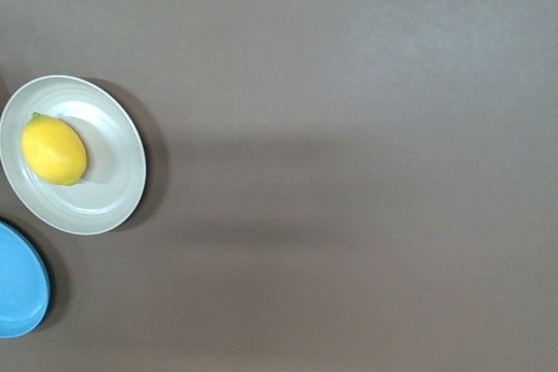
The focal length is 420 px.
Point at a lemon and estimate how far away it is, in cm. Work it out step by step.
Position in the image: (55, 151)
Endpoints: (35, 174), (71, 127)
Size in pixels = sqrt((71 - 35)**2 + (174 - 127)**2) = 59 px
Actual size ~ 7.0 cm
Depth = focal length * actual size / size in pixels = 420 * 7.0 / 59 = 49.8 cm
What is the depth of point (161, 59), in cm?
48.2
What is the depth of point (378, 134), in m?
0.468
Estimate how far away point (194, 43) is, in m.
0.470
